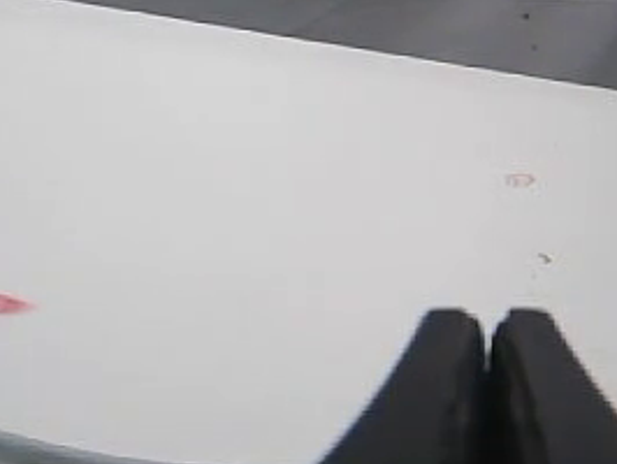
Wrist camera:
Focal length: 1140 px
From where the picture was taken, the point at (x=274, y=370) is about forty-three centimetres away.
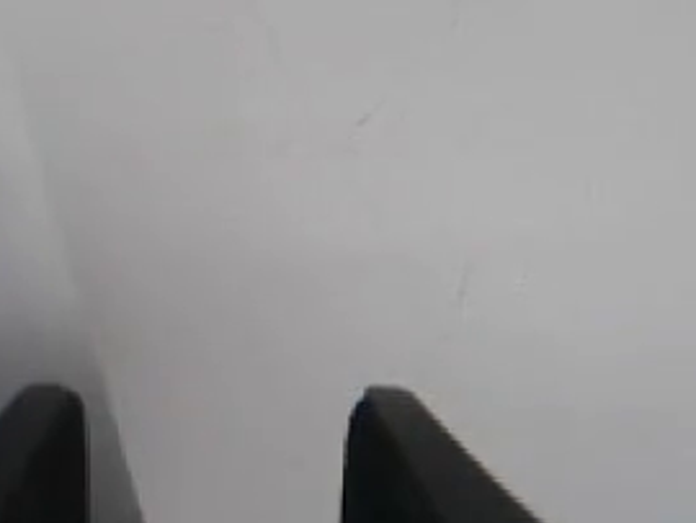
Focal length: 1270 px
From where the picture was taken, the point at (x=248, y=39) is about nineteen centimetres away.
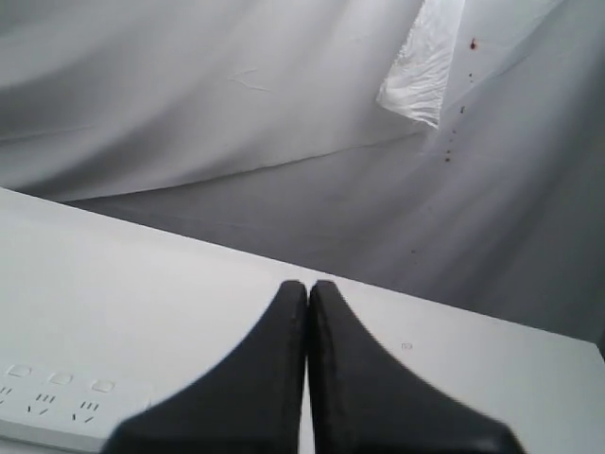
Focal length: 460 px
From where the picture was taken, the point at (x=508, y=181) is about one hundred two centimetres away.
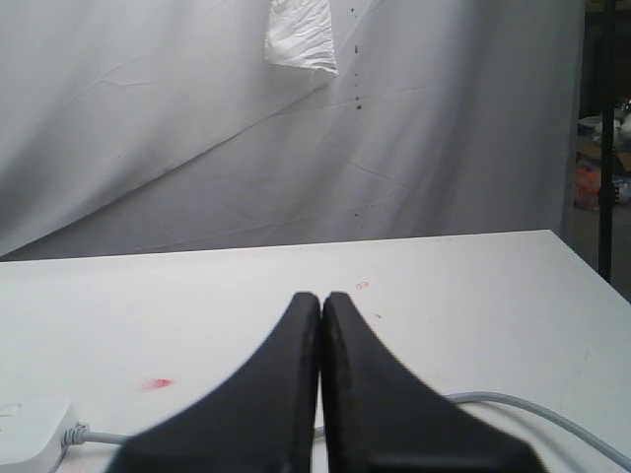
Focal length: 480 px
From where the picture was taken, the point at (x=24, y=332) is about fifty-four centimetres away.
